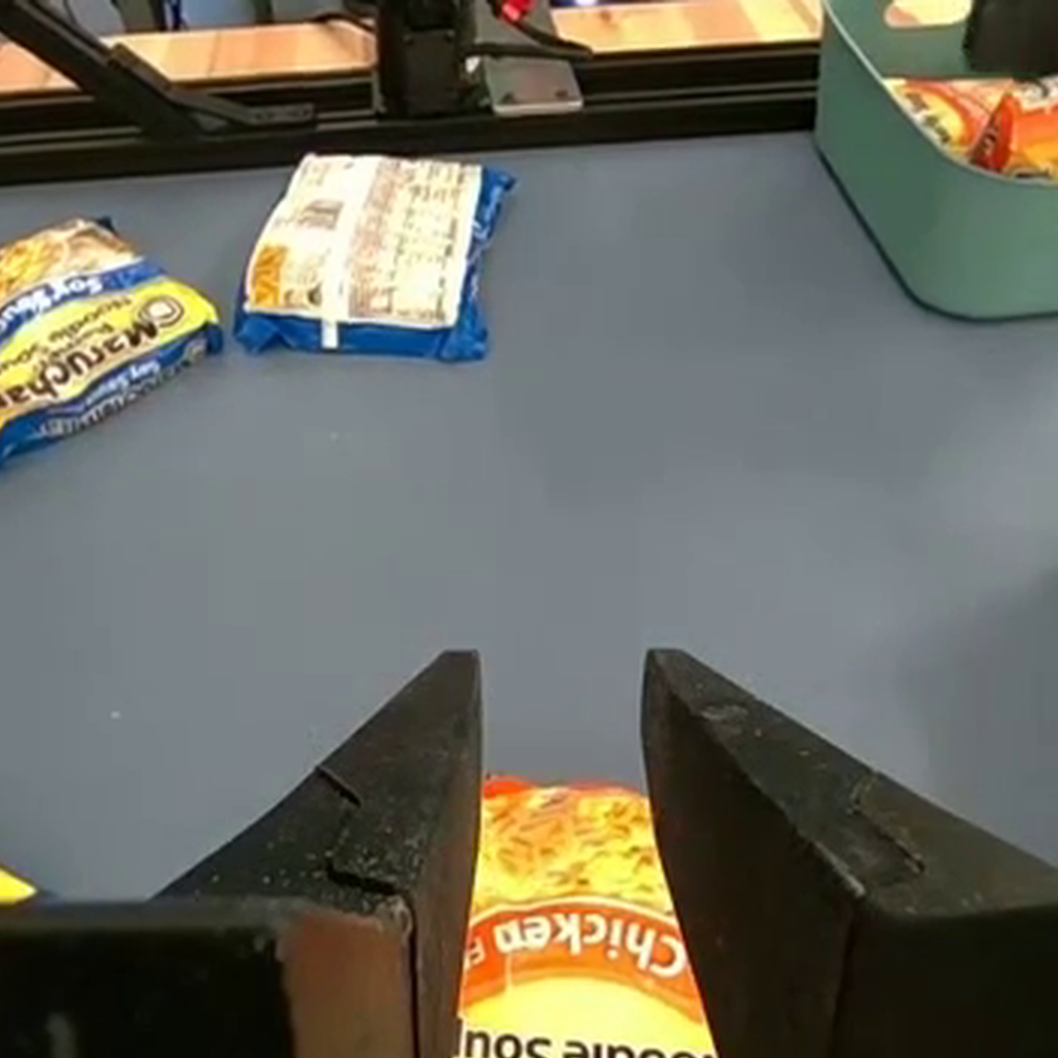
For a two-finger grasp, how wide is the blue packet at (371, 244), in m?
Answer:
To grasp the blue packet at (371, 244), the gripper must open about 0.10 m.
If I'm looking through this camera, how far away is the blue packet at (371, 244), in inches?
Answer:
Along the camera's viewing axis, the blue packet at (371, 244) is 18 in out.
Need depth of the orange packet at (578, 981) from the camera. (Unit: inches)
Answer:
The range from the camera to the orange packet at (578, 981) is 9 in.
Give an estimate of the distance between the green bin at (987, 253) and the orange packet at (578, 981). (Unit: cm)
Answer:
The orange packet at (578, 981) lies at a distance from the green bin at (987, 253) of about 35 cm.
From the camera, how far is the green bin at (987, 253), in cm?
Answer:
Looking through the camera, the green bin at (987, 253) is about 41 cm away.
